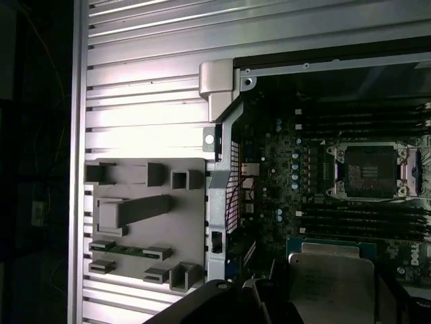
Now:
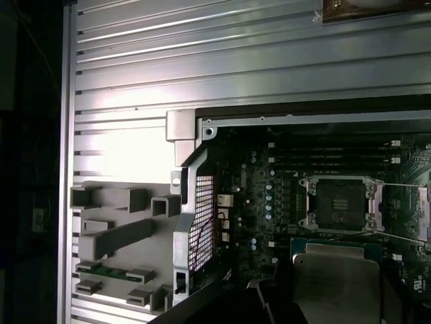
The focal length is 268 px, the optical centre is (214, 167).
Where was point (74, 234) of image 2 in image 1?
[86, 213]
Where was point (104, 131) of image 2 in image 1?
[117, 107]
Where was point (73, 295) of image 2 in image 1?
[84, 276]
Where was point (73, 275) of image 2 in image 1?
[84, 255]
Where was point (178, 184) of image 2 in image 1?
[212, 142]
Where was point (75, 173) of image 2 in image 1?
[87, 151]
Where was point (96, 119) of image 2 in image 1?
[109, 94]
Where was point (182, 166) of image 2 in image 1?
[216, 121]
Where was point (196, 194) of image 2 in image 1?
[231, 152]
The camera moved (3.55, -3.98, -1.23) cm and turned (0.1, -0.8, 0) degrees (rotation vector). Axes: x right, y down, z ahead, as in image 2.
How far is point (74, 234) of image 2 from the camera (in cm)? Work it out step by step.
Match in image 1: (86, 213)
Lens distortion: small
With the camera's turn undone = (86, 213) rotated by (-0.1, 0.8, 0) degrees = (91, 213)
Parallax in y = 213 − 234 = -21 px
Pixels from centre = 213 − 167 = 46 px
Depth = (focal length × move down − pixels from centre × move ahead) / parallax = (268 × (-3.98) − 46 × (-1.23)) / (-21) = (-1066.64 − (-56.58)) / (-21) = -1010.06 / (-21) = 48.1 cm
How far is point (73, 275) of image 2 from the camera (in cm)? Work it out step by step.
Match in image 1: (84, 255)
Lens distortion: small
With the camera's turn undone = (84, 255) rotated by (-0.1, 0.8, 0) degrees = (89, 255)
Parallax in y = 255 − 275 = -20 px
Pixels from centre = 255 − 167 = 88 px
Depth = (focal length × move down − pixels from centre × move ahead) / parallax = (268 × (-3.98) − 88 × (-1.23)) / (-20) = (-1066.64 − (-108.24)) / (-20) = -958.4 / (-20) = 47.9 cm
